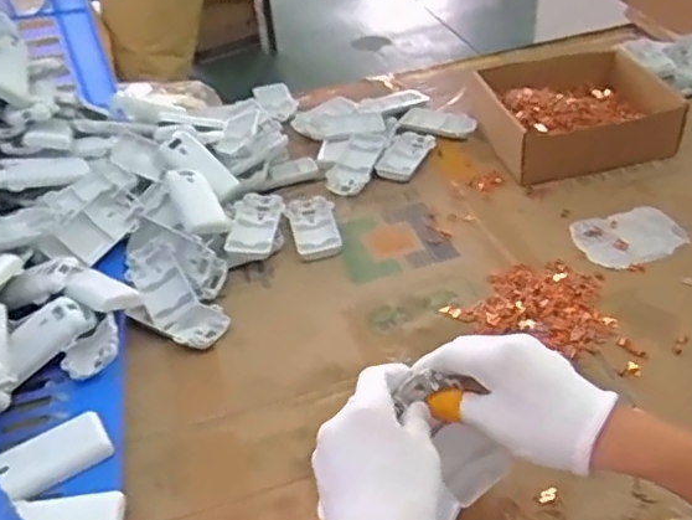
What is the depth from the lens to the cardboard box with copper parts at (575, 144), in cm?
89.5
